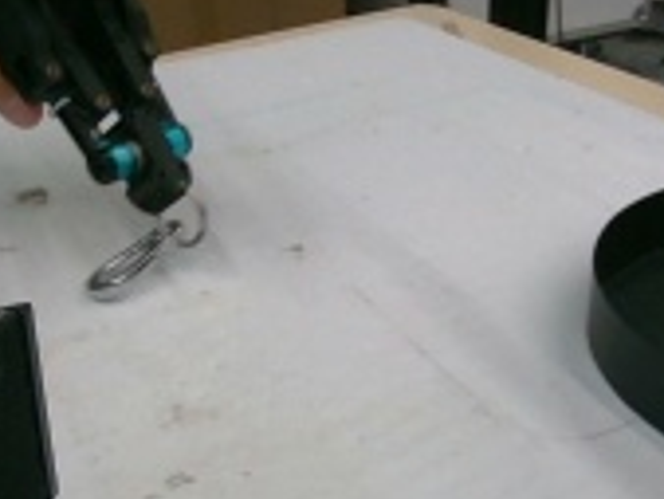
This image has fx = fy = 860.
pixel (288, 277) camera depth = 0.37 m
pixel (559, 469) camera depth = 0.26 m
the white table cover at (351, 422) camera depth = 0.28 m
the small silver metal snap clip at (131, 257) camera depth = 0.38 m
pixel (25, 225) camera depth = 0.43 m
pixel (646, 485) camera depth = 0.25 m
